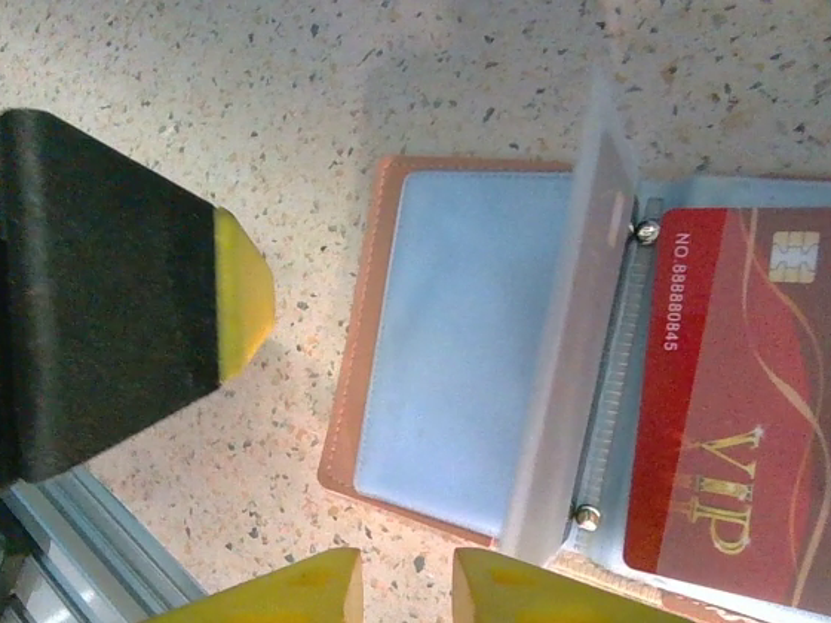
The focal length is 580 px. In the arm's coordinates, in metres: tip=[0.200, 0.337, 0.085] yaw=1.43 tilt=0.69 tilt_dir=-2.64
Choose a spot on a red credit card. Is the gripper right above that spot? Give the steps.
Red credit card: at (738, 432)
Where the gripper would land: (517, 509)
Offset right in the picture ≈ 0.052 m
Offset up in the picture ≈ 0.020 m
Picture right, in the arm's axes = (cos(yaw), sin(yaw)) = (cos(1.43), sin(1.43)) = (0.140, 0.990)
Picture up, in the arm's axes = (-sin(yaw), cos(yaw)) = (-0.990, 0.140)
Move = offset right * picture right + offset up * picture up = 0.052 * (0.140, 0.990) + 0.020 * (-0.990, 0.140) = (-0.013, 0.054) m
Goal = tip + move = (0.200, 0.337) + (-0.013, 0.054) = (0.187, 0.391) m
Distance to move = sqrt((-0.013)^2 + 0.054^2) = 0.056 m
Lined up (within 0.02 m)? 0.056 >= 0.02, so no
